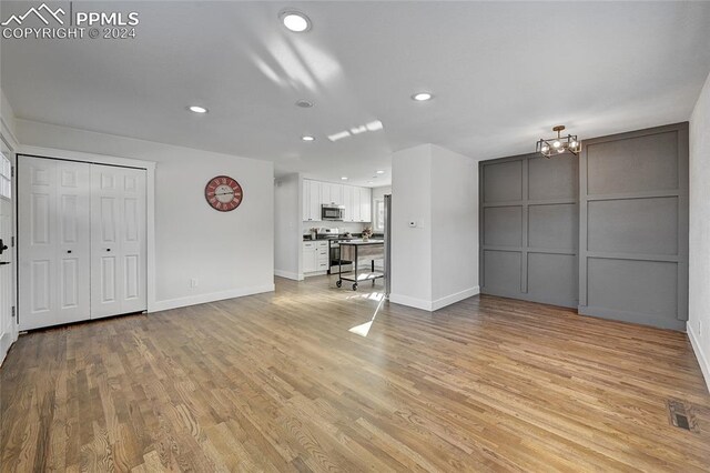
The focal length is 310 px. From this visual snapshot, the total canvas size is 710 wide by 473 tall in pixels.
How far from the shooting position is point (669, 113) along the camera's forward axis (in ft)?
10.4

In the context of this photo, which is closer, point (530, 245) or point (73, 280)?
point (73, 280)

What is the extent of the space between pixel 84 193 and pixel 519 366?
509 cm

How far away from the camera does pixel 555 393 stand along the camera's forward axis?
86.6 inches

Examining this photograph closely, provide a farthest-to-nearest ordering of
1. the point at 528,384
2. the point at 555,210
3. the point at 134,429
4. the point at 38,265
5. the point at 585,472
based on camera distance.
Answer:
the point at 555,210 > the point at 38,265 > the point at 528,384 > the point at 134,429 > the point at 585,472

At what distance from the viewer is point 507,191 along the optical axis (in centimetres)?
511

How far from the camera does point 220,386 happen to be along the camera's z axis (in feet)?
7.50

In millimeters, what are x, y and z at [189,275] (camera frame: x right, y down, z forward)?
(-2474, 587, 4594)

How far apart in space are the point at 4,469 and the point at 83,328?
259 cm

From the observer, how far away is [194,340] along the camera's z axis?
3.21 metres

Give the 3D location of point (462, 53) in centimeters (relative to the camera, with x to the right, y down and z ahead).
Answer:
(73, -124, 209)

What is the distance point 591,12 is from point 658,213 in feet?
10.5

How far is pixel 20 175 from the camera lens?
334 centimetres

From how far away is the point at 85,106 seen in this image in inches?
117

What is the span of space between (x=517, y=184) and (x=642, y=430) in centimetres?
387

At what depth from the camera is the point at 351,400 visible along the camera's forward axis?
211cm

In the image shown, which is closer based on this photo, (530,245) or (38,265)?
(38,265)

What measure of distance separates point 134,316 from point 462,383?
407 cm

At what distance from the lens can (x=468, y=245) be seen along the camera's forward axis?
512cm

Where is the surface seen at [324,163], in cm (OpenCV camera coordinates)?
(-57, -135, 571)

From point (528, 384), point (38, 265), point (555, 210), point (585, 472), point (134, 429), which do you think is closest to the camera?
point (585, 472)

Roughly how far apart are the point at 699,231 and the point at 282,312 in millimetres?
4479

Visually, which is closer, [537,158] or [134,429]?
[134,429]
